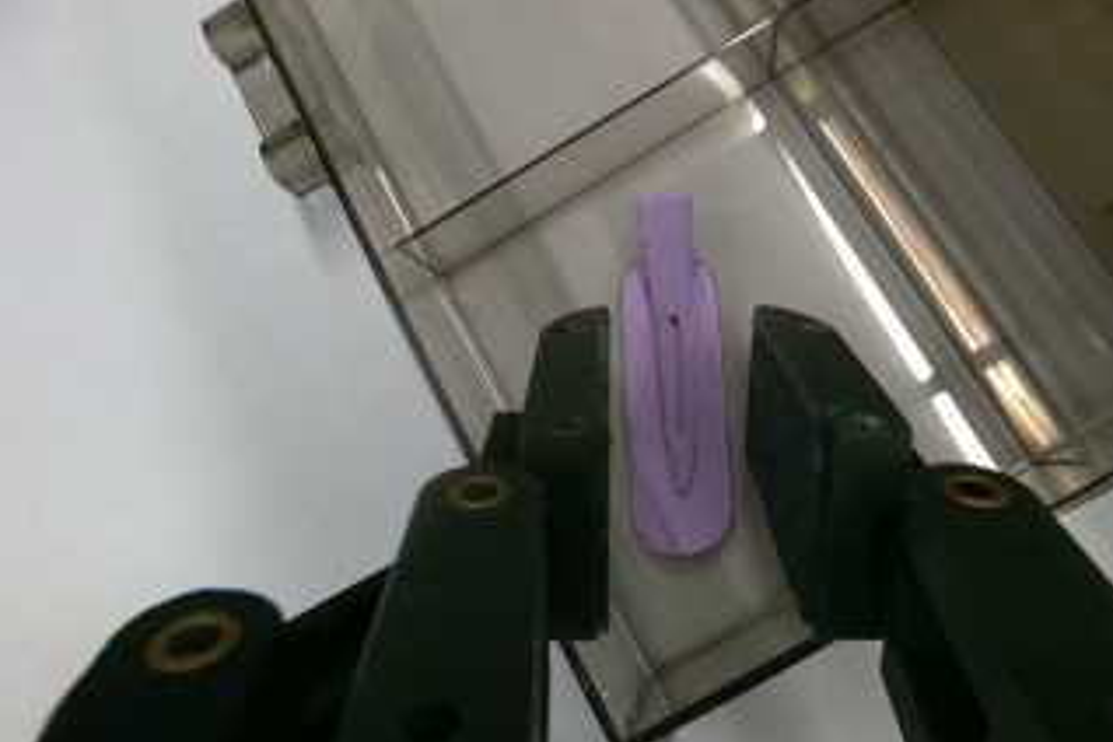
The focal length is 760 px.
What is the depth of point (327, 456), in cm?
12.5
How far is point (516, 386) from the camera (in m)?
0.122
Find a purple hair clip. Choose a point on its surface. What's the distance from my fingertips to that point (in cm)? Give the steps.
Where the fingertips would meet: pixel (681, 376), depth ≈ 11.2 cm
Purple hair clip: pixel (677, 439), depth ≈ 9.5 cm
Forward = object depth − fingertip depth = 9.5 − 11.2 = -1.7 cm
Right of the fingertips ≈ -0.2 cm
Down from the fingertips ≈ 0.7 cm
Straight-line distance = √(forward² + right² + down²) = √((-1.7)² + (-0.2)² + 0.7²) = 1.8 cm
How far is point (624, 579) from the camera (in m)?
0.115
